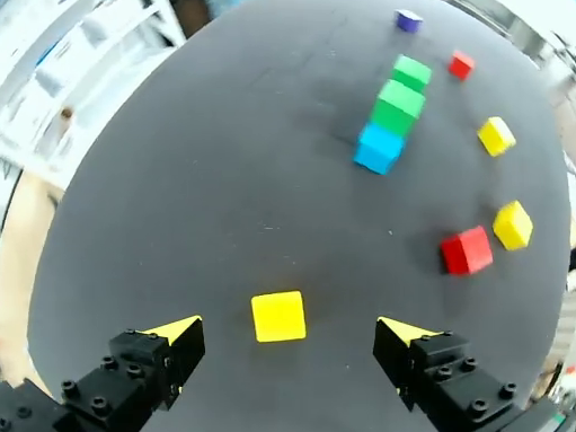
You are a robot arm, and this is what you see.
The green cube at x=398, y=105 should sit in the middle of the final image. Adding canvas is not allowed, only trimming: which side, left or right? left
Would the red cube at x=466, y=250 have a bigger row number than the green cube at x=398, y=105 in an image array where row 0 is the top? yes
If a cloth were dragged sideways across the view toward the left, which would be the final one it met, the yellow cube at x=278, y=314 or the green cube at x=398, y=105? the yellow cube
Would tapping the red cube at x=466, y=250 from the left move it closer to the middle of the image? no
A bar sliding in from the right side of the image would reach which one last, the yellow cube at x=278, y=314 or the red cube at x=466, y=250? the yellow cube
